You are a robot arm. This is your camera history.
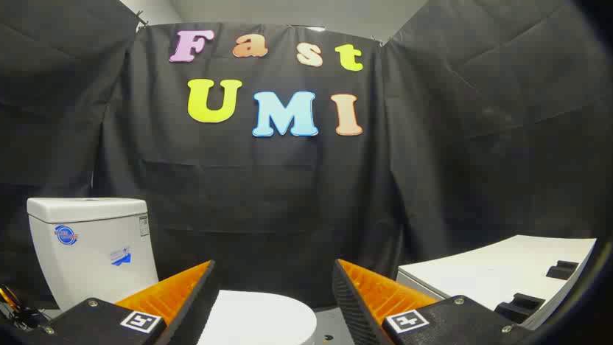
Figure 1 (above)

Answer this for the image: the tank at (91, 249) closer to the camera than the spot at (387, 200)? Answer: yes
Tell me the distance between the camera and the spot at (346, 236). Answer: The camera is 1.33m from the spot at (346, 236).
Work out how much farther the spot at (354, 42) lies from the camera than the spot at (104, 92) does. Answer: Around 0.66m, I think.
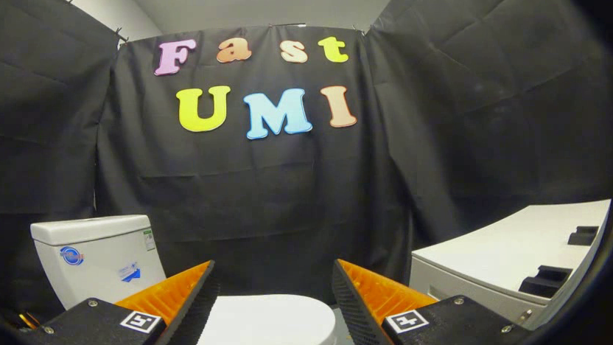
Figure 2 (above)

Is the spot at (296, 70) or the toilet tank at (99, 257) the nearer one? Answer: The toilet tank at (99, 257), I think.
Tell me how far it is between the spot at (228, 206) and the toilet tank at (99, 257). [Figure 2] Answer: That's roughly 0.89m.
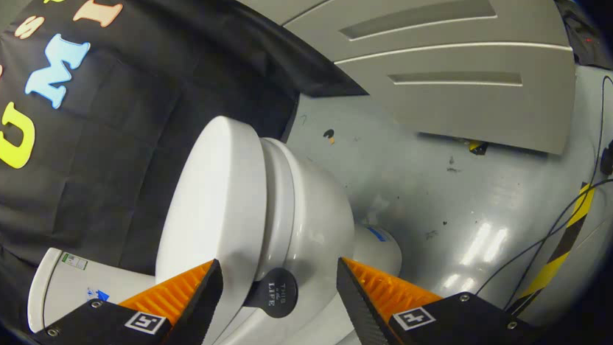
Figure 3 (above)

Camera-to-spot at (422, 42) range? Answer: The camera is 0.23m from the spot at (422, 42).
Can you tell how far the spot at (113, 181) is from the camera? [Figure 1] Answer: That's 1.03m.
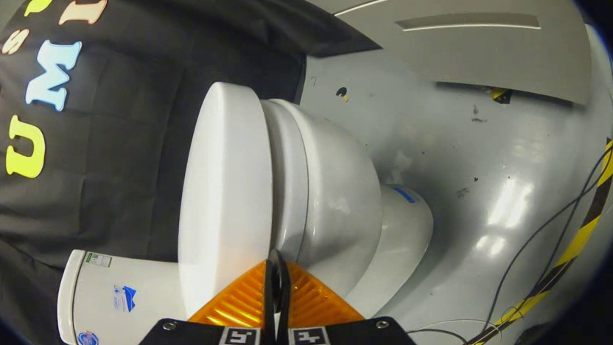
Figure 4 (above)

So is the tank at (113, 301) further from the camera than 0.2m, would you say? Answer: yes
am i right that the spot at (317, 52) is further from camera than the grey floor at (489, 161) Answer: yes
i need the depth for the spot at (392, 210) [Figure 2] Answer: Looks like 1.30m.
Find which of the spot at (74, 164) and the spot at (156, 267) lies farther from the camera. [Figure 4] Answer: The spot at (74, 164) lies farther out.
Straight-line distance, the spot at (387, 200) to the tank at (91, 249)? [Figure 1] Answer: Somewhere around 1.37m.
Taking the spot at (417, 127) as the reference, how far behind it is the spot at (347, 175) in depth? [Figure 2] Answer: Looks like 0.23m.
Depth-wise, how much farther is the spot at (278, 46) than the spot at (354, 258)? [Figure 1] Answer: Around 0.27m deeper.
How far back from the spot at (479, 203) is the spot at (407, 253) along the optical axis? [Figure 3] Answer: Close to 0.08m.
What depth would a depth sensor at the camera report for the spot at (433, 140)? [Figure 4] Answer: The spot at (433, 140) sits about 0.51m away.
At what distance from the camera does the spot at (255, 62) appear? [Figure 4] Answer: Roughly 1.00m from the viewpoint.
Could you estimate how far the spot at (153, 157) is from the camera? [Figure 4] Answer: 0.92m, roughly.
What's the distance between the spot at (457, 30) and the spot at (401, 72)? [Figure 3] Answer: About 0.16m.
